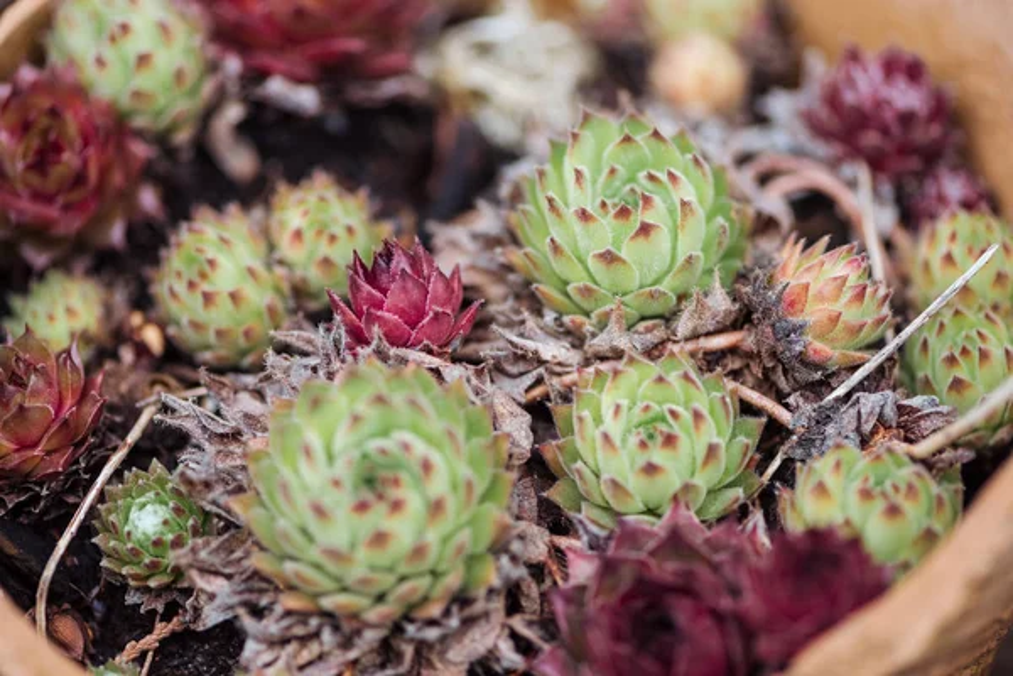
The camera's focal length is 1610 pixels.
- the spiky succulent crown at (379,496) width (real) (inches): 2
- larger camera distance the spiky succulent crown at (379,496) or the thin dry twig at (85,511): thin dry twig
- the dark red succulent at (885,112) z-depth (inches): 15
